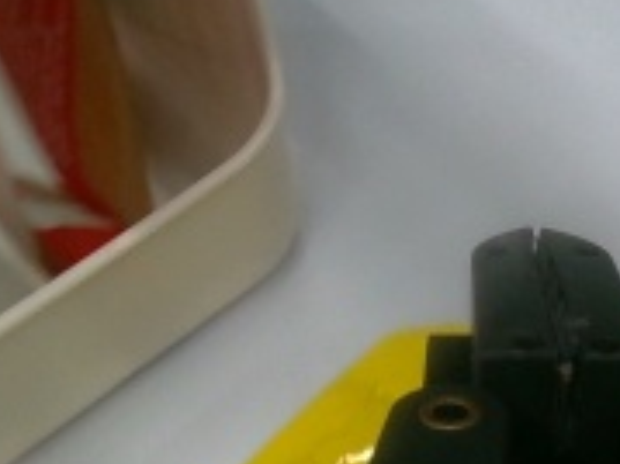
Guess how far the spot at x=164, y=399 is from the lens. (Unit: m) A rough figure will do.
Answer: It's about 0.18 metres away.
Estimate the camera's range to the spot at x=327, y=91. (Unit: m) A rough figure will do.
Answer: Around 0.23 metres.
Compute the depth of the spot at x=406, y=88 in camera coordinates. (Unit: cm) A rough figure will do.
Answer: 22 centimetres, roughly.
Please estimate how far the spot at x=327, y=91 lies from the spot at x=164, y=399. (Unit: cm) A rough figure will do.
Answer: Just about 10 centimetres.
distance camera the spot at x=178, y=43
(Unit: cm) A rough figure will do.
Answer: It's 20 centimetres away.
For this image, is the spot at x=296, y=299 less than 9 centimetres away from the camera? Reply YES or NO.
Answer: NO
